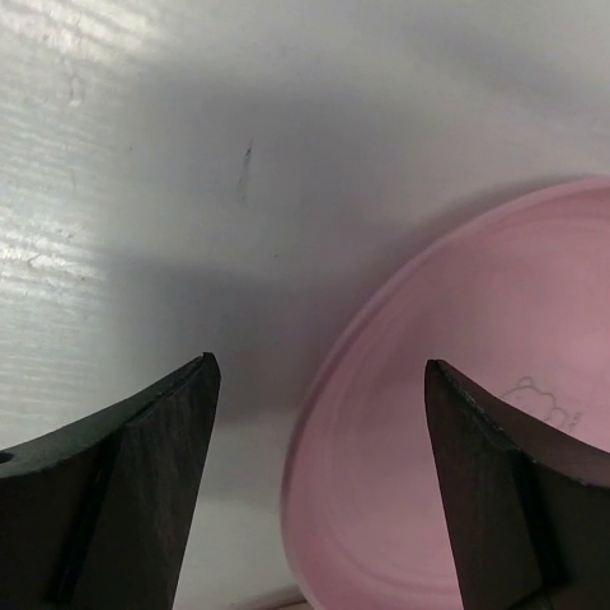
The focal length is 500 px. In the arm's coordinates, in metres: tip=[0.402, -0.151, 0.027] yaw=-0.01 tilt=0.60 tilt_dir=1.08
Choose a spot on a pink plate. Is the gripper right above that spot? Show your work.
Pink plate: at (590, 299)
Going straight down, the gripper lands at: (307, 347)
Gap right in the picture ≈ 0.108 m
Gap up in the picture ≈ 0.008 m
Picture right, in the arm's axes = (cos(yaw), sin(yaw)) = (cos(-0.01), sin(-0.01)) = (1.000, -0.010)
Picture up, in the arm's axes = (-sin(yaw), cos(yaw)) = (0.010, 1.000)
Move = gap right × picture right + gap up × picture up = 0.108 × (1.000, -0.010) + 0.008 × (0.010, 1.000) = (0.108, 0.007) m
New position = tip + move = (0.402, -0.151) + (0.108, 0.007) = (0.510, -0.144) m
Distance to move = √(0.108² + 0.007²) = 0.108 m
Lined up (within 0.02 m)? 0.108 ≥ 0.02, so no
